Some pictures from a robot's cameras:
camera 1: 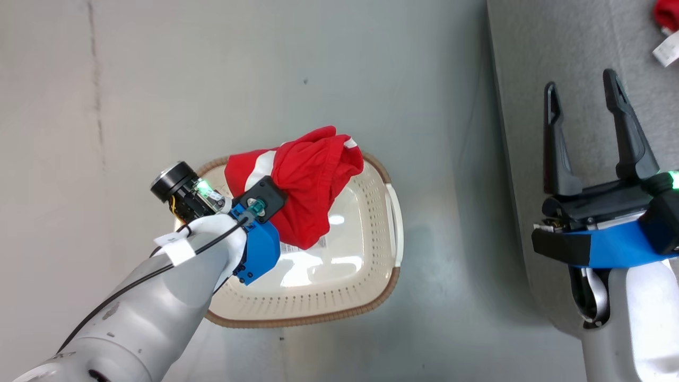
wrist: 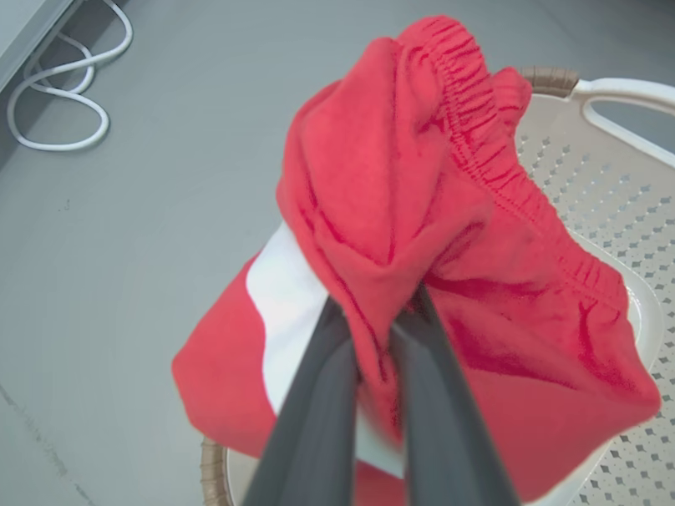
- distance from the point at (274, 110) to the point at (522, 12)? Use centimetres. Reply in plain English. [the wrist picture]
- Best guess: 27.0 centimetres.
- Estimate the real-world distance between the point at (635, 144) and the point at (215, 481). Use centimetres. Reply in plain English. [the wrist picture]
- I'd say 27.4 centimetres.
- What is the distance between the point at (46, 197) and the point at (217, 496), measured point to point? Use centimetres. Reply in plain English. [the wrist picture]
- That's roughly 42.9 centimetres.
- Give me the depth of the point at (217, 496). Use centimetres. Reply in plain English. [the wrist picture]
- 20.6 centimetres or so.
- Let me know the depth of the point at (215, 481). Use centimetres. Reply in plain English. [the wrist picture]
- About 20.9 centimetres from the camera.
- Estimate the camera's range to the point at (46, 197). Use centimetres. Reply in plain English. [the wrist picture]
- I'd estimate 48.9 centimetres.
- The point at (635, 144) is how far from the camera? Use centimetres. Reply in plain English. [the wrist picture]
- Depth: 19.5 centimetres.
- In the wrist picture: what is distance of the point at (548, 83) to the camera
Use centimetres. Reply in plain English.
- 19.6 centimetres or so.
